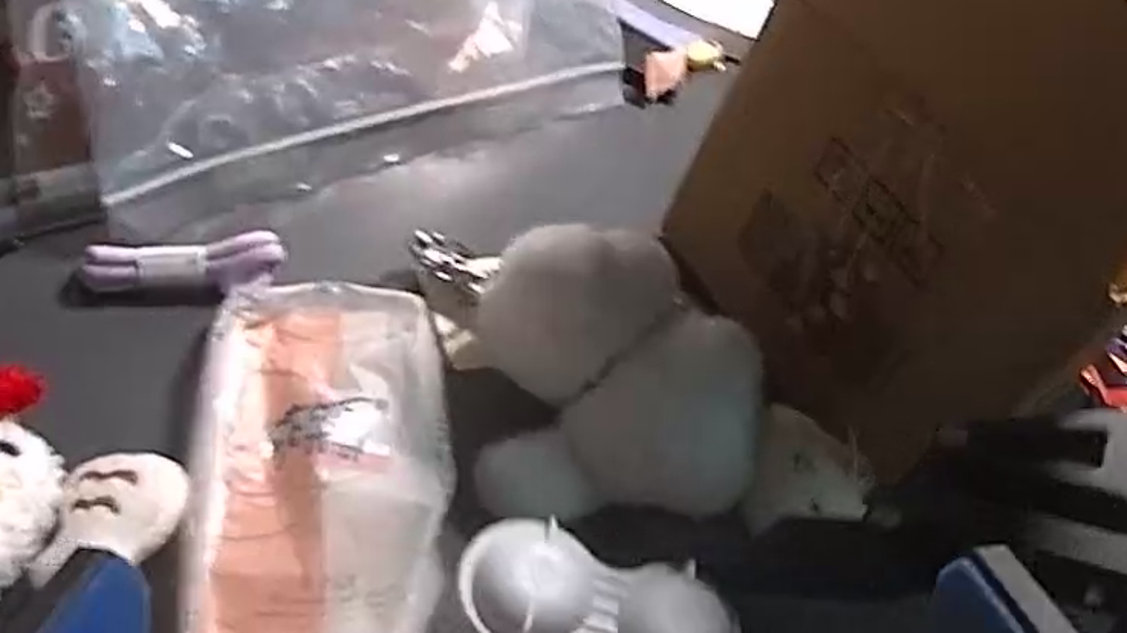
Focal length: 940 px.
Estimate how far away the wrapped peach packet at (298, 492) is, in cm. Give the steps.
Actual span ≈ 6.4 cm
Endpoints: (192, 484), (450, 504)
Apparent span = √((450 - 192)² + (504 - 484)²) = 259 px
Distance from the camera = focal length · actual span / apparent span = 940 · 6.4 / 259 = 23.2 cm
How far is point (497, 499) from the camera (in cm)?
24.0
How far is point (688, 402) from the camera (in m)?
0.233
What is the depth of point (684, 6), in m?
0.440
